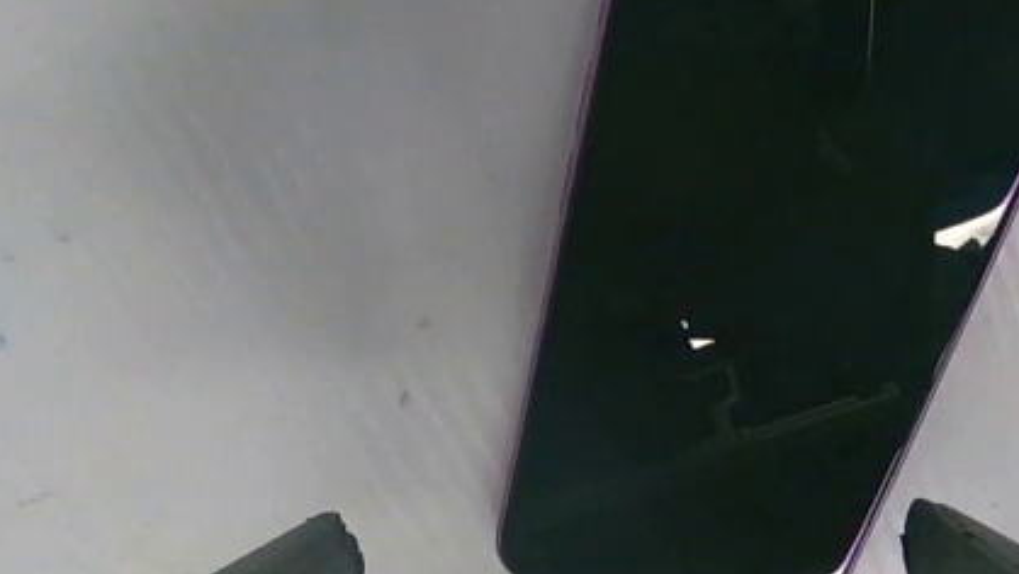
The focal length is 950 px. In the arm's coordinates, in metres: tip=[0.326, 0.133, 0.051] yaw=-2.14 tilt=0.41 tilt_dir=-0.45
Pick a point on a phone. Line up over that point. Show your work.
Phone: pixel (857, 10)
Spot straight below the gripper: (642, 425)
Error right in the image ≈ 0.033 m
Error up in the image ≈ 0.073 m
Image right, in the arm's axes = (cos(yaw), sin(yaw)) = (cos(-2.14), sin(-2.14)) = (-0.539, -0.842)
Image up, in the arm's axes = (-sin(yaw), cos(yaw)) = (0.842, -0.539)
Move = error right · image right + error up · image up = 0.033 · (-0.539, -0.842) + 0.073 · (0.842, -0.539) = (0.044, -0.067) m
Goal = tip + move = (0.326, 0.133) + (0.044, -0.067) = (0.370, 0.066) m
Distance to move = √(0.044² + (-0.067)²) = 0.080 m
Lined up before the move (within 0.02 m)? 0.080 ≥ 0.02, so no
